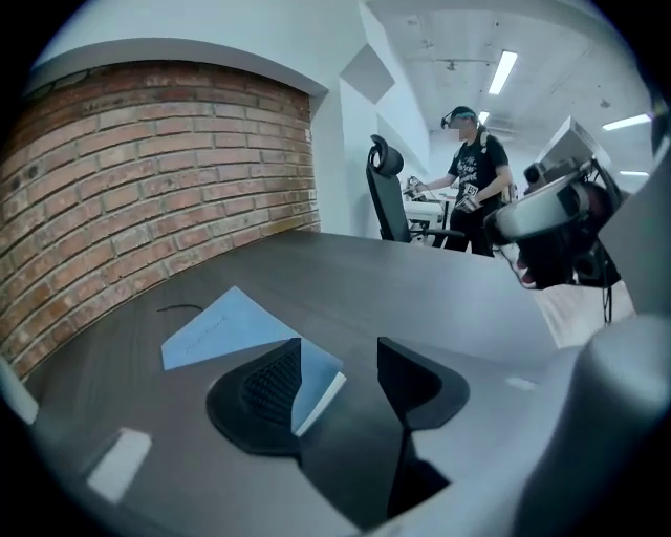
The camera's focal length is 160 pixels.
- Is it the case that pixel (253,253) lies farther from the camera than pixel (413,307)? Return a boolean.
- True
- Can you tell how far pixel (283,288) is from the camera (cm)?
- 27.6 centimeters.
- Distance from pixel (283,288) to pixel (253,253) (cm)?
- 25.2 centimeters.
